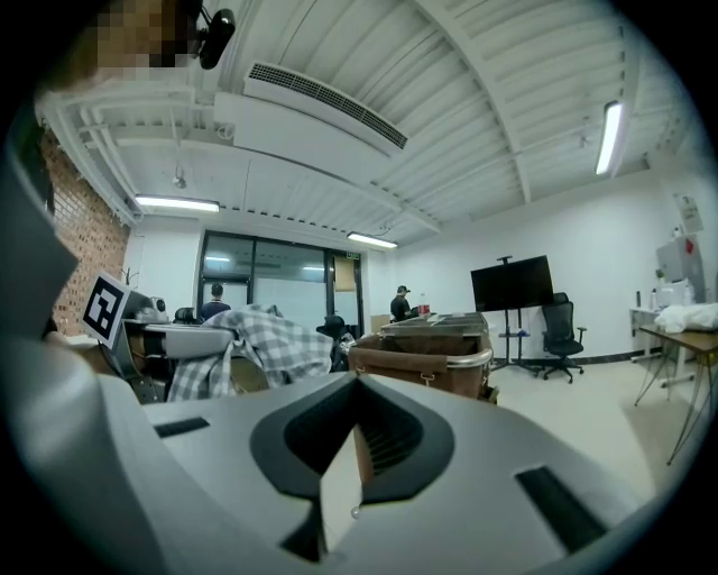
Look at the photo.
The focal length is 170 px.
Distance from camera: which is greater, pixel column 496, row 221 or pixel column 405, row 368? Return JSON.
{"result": "pixel column 496, row 221"}
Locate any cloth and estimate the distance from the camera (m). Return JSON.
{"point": [265, 337], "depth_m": 0.17}
